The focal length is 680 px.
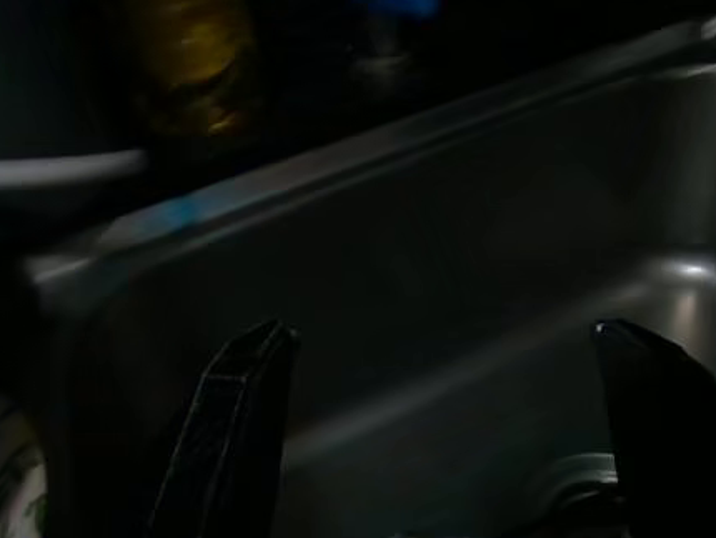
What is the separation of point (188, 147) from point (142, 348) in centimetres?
12.7

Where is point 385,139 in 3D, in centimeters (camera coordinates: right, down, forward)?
(1.8, -8.2, 42.7)

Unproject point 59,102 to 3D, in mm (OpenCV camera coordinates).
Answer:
(-148, -83, 346)

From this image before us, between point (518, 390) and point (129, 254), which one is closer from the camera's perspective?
point (129, 254)

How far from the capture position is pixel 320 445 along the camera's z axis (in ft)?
1.55

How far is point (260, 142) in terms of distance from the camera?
411mm

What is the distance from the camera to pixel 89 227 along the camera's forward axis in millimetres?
382

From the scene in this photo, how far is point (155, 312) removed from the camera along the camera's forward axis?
373mm

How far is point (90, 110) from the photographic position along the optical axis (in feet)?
1.20

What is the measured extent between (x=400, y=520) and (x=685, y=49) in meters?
0.39

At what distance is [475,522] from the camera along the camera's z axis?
429 mm

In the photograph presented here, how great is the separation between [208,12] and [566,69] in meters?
0.24

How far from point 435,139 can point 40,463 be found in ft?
0.99

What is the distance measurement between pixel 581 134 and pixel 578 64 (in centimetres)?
4.8

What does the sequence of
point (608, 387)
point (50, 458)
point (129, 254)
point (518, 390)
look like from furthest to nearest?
point (518, 390) → point (129, 254) → point (50, 458) → point (608, 387)

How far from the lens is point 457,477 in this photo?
45.2cm

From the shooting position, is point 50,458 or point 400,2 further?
point 400,2

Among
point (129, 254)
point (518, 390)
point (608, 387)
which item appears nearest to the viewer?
point (608, 387)

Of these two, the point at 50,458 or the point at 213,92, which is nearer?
the point at 50,458

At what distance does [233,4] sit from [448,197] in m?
0.18

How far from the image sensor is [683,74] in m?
0.47

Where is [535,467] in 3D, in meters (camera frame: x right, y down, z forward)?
(0.120, 0.134, 0.452)

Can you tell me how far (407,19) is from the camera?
43.7 cm
